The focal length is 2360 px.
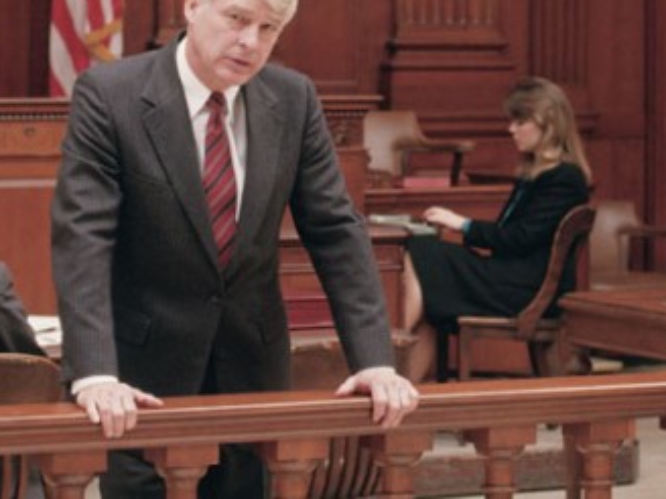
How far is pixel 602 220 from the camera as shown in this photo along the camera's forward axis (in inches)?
444

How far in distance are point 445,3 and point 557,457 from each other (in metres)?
4.36

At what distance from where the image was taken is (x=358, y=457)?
229 inches

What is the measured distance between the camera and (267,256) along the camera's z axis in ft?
13.5

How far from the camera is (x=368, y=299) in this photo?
4114 mm

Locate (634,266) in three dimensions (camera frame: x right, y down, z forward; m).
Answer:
(1.60, 0.09, 12.46)

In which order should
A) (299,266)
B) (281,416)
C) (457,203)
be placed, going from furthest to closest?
(457,203)
(299,266)
(281,416)

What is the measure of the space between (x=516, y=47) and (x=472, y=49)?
1.43 feet

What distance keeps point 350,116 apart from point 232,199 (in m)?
5.35

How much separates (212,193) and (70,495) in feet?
2.17

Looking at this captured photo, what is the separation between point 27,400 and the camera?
5174mm

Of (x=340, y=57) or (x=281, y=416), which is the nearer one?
(x=281, y=416)

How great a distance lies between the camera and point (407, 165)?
1153cm

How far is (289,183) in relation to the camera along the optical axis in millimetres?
4150

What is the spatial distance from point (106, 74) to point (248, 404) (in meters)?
0.67

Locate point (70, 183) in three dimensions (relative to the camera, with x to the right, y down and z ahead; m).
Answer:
(-0.44, -0.11, 3.97)

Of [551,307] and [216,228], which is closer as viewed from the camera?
[216,228]

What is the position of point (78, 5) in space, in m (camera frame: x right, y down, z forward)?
(-1.20, -1.16, 11.16)

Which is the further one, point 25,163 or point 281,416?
point 25,163

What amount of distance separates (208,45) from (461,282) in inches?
208

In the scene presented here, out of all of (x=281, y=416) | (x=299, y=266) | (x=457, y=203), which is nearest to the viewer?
(x=281, y=416)

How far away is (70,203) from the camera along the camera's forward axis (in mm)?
3954

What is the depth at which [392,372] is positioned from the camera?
3933 mm
